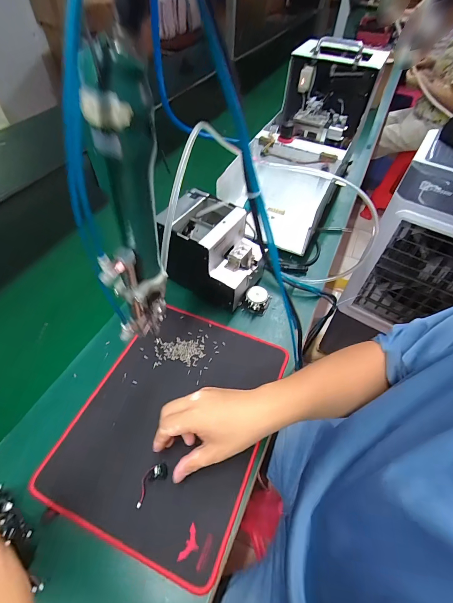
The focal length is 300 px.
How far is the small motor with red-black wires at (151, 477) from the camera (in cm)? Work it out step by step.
Opposite edges: (167, 467), (135, 505)
Physical size ≈ 6.6 cm
Apparent size = sqrt((167 - 135)^2 + (505 - 467)^2) = 50 px
Depth = focal length * physical size / apparent size = 300 * 6.6 / 50 = 39.6 cm
